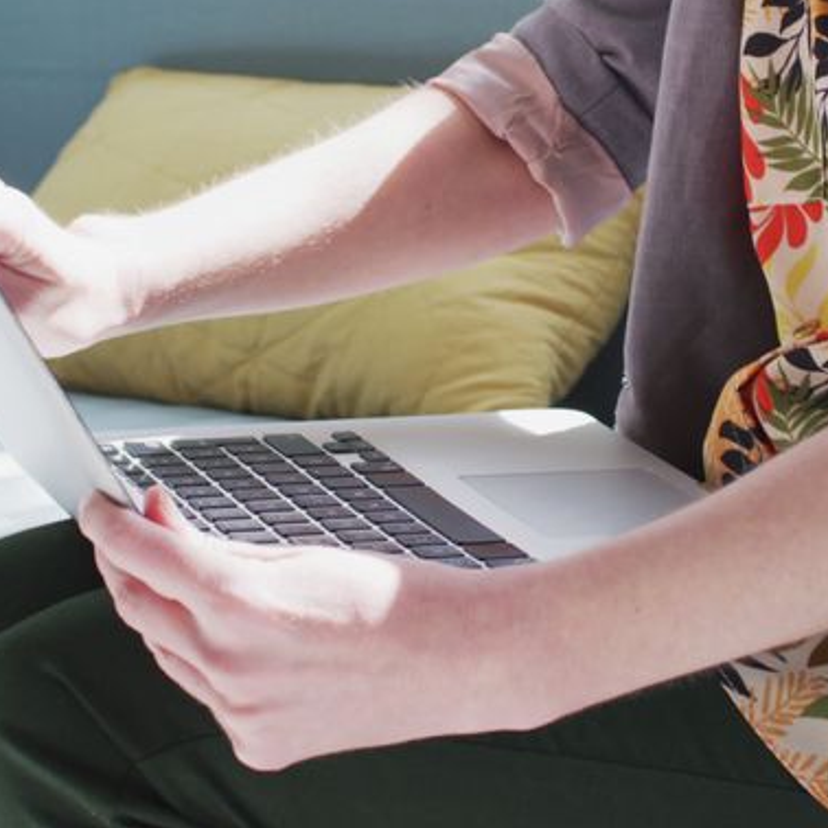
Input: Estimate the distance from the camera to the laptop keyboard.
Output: 1.34 metres
